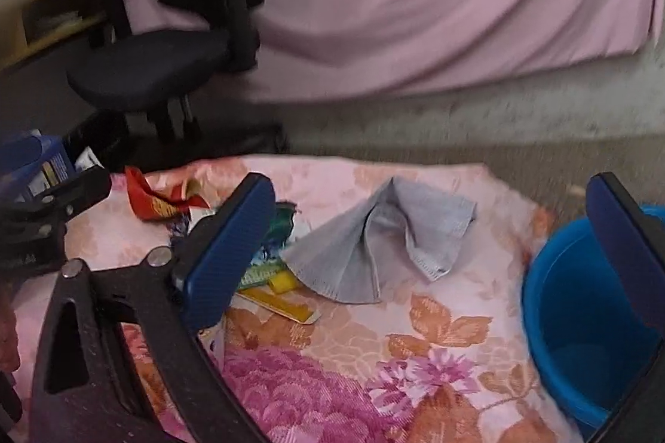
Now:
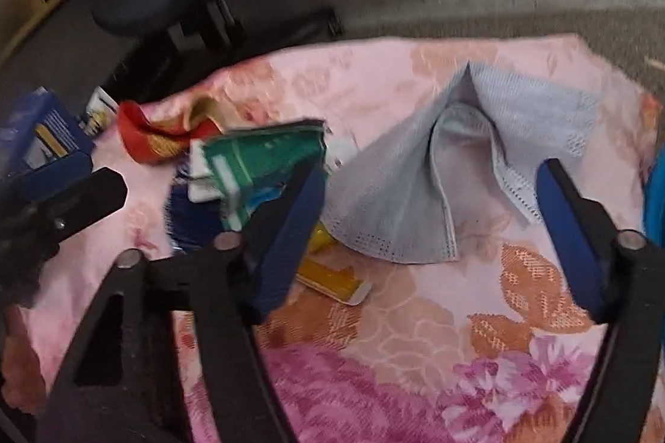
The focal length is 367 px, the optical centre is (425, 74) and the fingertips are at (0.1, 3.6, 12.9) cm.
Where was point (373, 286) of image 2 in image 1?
[321, 315]
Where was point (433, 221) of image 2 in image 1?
[364, 277]
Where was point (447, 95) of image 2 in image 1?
[377, 197]
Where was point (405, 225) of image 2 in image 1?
[345, 279]
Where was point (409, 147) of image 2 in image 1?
[350, 228]
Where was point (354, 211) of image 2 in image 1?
[311, 266]
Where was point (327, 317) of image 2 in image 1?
[289, 332]
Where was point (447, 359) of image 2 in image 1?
[372, 359]
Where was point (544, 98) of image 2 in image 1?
[440, 201]
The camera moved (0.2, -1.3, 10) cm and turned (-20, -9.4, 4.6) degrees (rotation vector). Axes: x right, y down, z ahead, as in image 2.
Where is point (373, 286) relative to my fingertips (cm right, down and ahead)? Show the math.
Same point in image 1: (321, 315)
Lens distortion: too large to triangulate
Depth by eye ≈ 14.7 cm
Right of the camera ≈ -2.4 cm
Down from the camera ≈ 9.8 cm
From the fingertips = (right, down, depth) - fingertips = (-2.4, 9.8, 14.7) - (0.1, 3.6, 12.9) = (-2.5, 6.2, 1.8) cm
Is that point where the fingertips would close? no
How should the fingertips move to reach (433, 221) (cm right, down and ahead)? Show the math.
Same point in image 1: (364, 277)
Lens distortion: too large to triangulate
Depth by eye ≈ 16.1 cm
Right of the camera ≈ 0.4 cm
Down from the camera ≈ 6.8 cm
From the fingertips = (right, down, depth) - fingertips = (0.4, 6.8, 16.1) - (0.1, 3.6, 12.9) = (0.3, 3.2, 3.2) cm
Is that point where the fingertips would close? no
